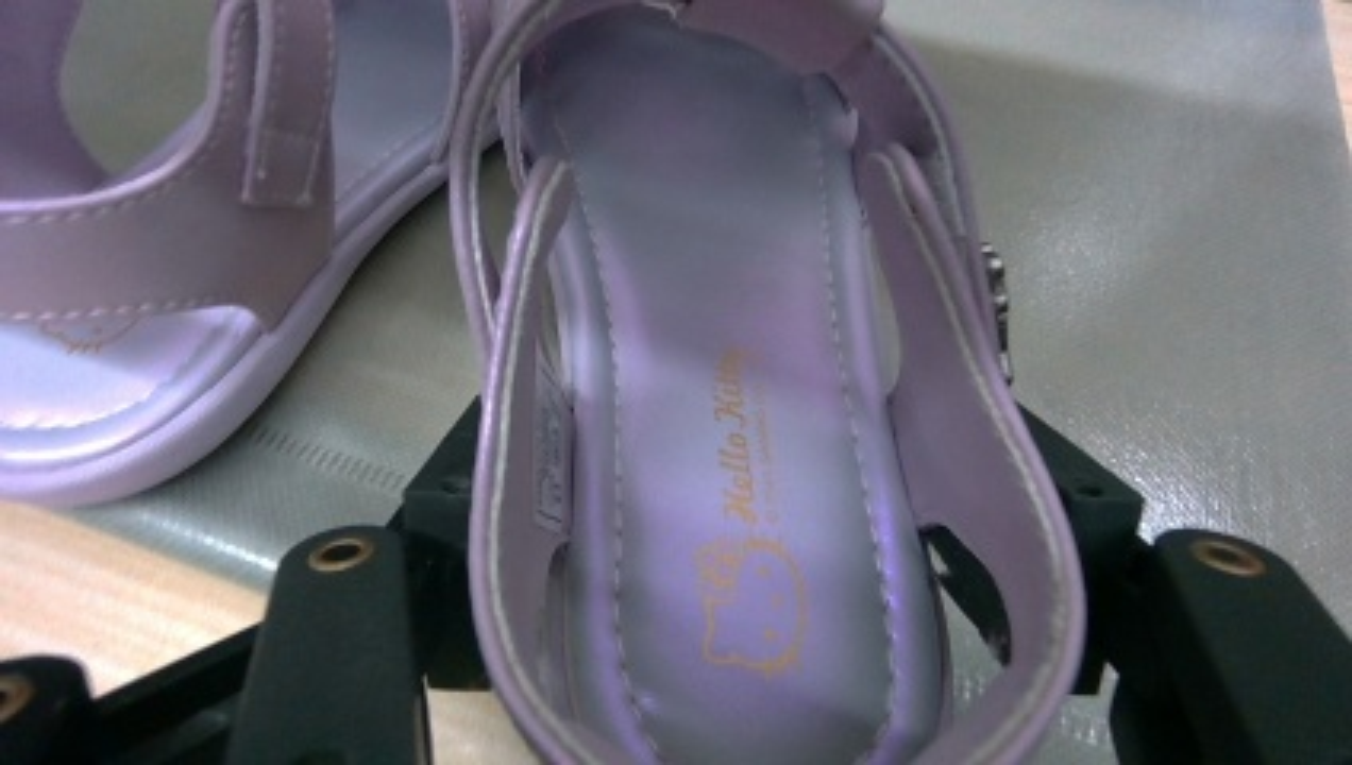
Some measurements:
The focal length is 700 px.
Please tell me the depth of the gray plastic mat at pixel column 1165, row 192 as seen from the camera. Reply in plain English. Approximately 6.7 in.
